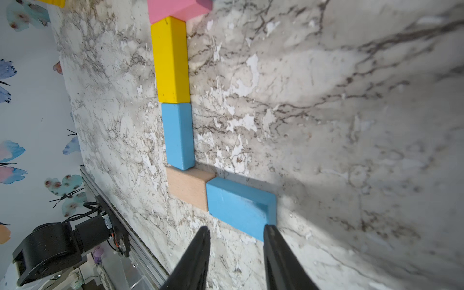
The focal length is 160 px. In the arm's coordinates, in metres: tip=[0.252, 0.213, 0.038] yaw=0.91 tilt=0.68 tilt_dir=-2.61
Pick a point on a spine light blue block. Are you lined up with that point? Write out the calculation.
Spine light blue block: pixel (240, 204)
Where the gripper would land if it went straight down: (252, 216)
Error right in the image ≈ -0.010 m
Error up in the image ≈ 0.005 m
Image right, in the arm's axes = (cos(yaw), sin(yaw)) = (cos(0.91), sin(0.91)) = (0.614, 0.790)
Image up, in the arm's axes = (-sin(yaw), cos(yaw)) = (-0.790, 0.614)
Move = error right × image right + error up × image up = -0.010 × (0.614, 0.790) + 0.005 × (-0.790, 0.614) = (-0.010, -0.005) m
New position = tip + move = (0.252, 0.213) + (-0.010, -0.005) = (0.242, 0.208) m
Distance to move = √((-0.010)² + (-0.005)²) = 0.011 m
Lined up (within 0.02 m)? 0.011 < 0.02, so yes
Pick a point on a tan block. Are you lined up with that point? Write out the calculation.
Tan block: pixel (187, 181)
Where the gripper would land if it went straight down: (252, 216)
Error right in the image ≈ -0.071 m
Error up in the image ≈ 0.005 m
Image right, in the arm's axes = (cos(yaw), sin(yaw)) = (cos(0.91), sin(0.91)) = (0.614, 0.790)
Image up, in the arm's axes = (-sin(yaw), cos(yaw)) = (-0.790, 0.614)
Move = error right × image right + error up × image up = -0.071 × (0.614, 0.790) + 0.005 × (-0.790, 0.614) = (-0.048, -0.053) m
New position = tip + move = (0.252, 0.213) + (-0.048, -0.053) = (0.204, 0.160) m
Distance to move = √((-0.048)² + (-0.053)²) = 0.072 m
Lined up (within 0.02 m)? 0.072 ≥ 0.02, so no
